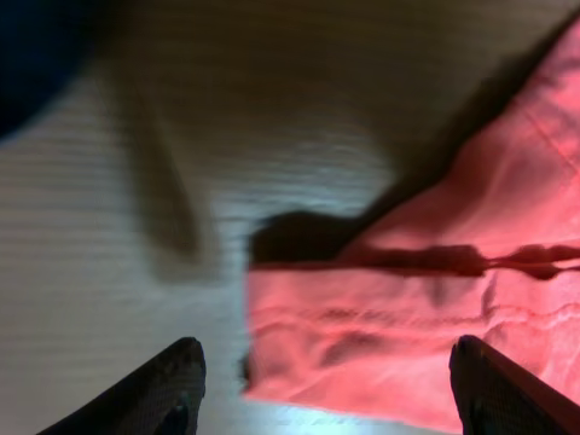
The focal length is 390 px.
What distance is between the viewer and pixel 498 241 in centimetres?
11.2

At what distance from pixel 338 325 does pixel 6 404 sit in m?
0.110

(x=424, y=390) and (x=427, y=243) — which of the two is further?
(x=424, y=390)

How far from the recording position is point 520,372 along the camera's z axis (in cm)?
6.9

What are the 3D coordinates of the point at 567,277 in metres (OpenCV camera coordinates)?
(0.091, 0.020, 0.120)

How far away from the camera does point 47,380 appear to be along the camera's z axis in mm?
132

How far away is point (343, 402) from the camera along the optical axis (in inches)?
5.28

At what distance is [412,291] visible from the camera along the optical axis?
0.381 ft

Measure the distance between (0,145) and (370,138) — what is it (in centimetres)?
9.3

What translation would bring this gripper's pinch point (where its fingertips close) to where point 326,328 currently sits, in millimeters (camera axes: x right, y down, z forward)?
(3, 0, 26)

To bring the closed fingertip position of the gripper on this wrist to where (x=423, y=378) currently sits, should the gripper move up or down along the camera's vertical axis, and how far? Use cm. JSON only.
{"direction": "down", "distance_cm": 2.2}

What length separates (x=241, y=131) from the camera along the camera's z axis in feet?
0.339

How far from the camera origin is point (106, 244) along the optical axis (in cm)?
11.5

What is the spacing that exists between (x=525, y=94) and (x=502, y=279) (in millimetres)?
56

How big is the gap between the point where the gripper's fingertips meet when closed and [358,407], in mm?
55

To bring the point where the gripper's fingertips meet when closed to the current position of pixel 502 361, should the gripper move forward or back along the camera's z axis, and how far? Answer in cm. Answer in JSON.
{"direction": "back", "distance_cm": 2.2}

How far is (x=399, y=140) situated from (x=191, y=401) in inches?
3.26

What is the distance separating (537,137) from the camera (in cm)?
10.0

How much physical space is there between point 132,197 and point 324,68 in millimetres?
61

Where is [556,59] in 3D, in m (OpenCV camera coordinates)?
(0.070, -0.042, 0.096)

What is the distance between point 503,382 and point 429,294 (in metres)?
0.051

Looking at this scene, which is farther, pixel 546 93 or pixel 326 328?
pixel 326 328

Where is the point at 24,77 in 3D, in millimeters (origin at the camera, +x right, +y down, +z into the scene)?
(-61, -32, 97)

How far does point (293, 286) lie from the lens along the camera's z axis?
11.6cm
